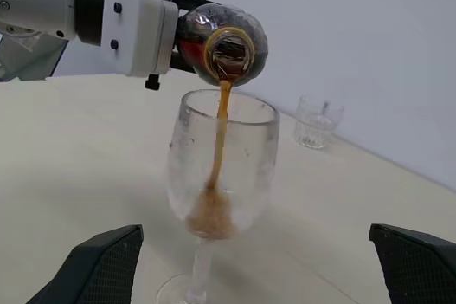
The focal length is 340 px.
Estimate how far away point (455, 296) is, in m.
0.068
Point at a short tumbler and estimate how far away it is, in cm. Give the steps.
Position in the image: (317, 121)
Endpoints: (296, 119), (336, 128)
Size in pixels = √((336 - 296)² + (128 - 119)²) = 41 px
Actual size ≈ 8.2 cm
Depth = focal length · actual size / size in pixels = 340 · 8.2 / 41 = 68.0 cm
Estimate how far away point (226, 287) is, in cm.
32.4
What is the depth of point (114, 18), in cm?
21.6
